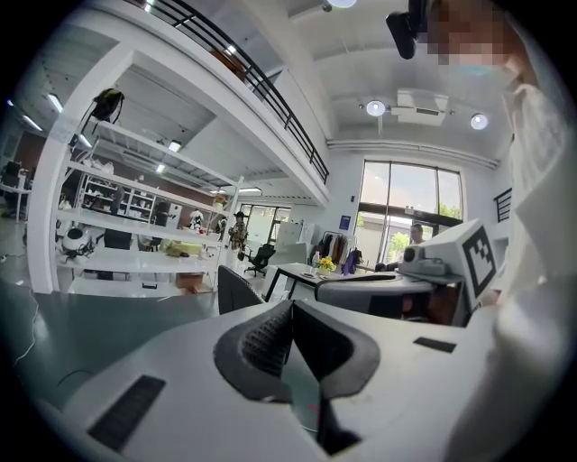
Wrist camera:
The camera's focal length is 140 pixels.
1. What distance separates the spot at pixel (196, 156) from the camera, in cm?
~300.2 cm
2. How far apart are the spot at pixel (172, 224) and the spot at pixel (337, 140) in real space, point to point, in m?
~7.466 m
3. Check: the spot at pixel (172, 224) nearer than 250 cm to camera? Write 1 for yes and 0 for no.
0
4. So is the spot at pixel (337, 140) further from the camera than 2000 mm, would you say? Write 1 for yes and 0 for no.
1
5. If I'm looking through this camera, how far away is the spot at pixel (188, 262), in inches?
~63.7 in
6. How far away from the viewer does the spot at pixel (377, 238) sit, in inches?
~153.7 in
